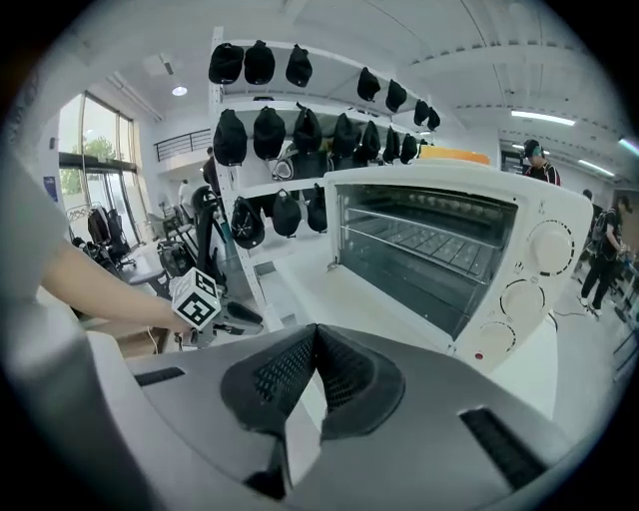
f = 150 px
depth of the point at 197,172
Maybe 4.809 m.

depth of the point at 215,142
Maybe 0.487 m.

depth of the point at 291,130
Maybe 0.911 m.

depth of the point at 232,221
Maybe 0.659 m.

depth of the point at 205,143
Maybe 4.266 m.

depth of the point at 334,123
Maybe 0.860 m.

